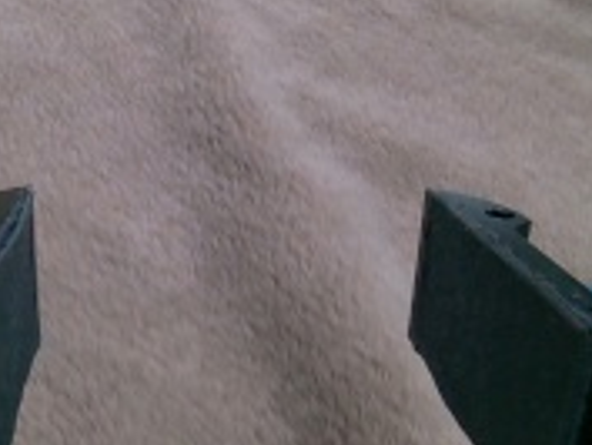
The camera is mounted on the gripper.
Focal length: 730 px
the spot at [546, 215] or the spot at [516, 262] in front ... The spot at [516, 262].
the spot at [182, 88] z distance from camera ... 9.6 inches.
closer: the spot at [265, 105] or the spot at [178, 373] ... The spot at [178, 373].
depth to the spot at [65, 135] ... 8.6 inches.
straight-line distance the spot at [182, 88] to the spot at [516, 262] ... 6.9 inches.
